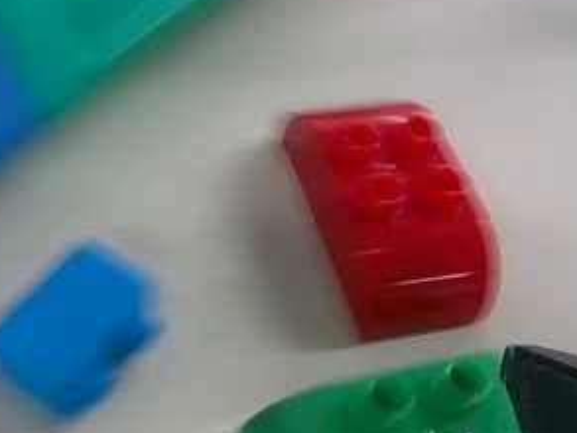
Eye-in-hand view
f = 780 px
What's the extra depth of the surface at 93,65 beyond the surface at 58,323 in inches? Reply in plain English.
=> Relative to the camera, the surface at 93,65 is deeper than the surface at 58,323 by 0.9 in.
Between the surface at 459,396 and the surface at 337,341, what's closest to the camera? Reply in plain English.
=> When the surface at 459,396 and the surface at 337,341 are compared by distance to the camera, the closer is the surface at 459,396.
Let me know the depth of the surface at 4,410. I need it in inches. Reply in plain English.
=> Seen from the camera, the surface at 4,410 lies at a depth of 5.9 in.
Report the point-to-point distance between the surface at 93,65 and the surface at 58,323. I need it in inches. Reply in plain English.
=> Measured in 3D, the distance from the surface at 93,65 to the surface at 58,323 is 2.4 in.
